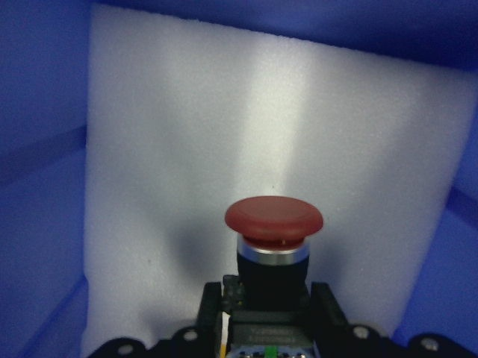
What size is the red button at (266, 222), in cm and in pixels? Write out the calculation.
True span ≈ 4.0 cm
Edges: (226, 222), (323, 222)
Span in pixels = 323 − 226 = 97 px
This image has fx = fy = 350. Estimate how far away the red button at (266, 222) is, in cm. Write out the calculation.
Depth = focal length × true span ÷ span in pixels = 350 × 4.0 ÷ 97 = 14.4 cm
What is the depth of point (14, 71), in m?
0.110
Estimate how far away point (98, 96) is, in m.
0.160
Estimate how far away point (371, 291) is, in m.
0.186
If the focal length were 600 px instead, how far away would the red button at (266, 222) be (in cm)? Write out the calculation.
Depth = focal length × true span ÷ span in pixels = 600 × 4.0 ÷ 97 = 24.7 cm
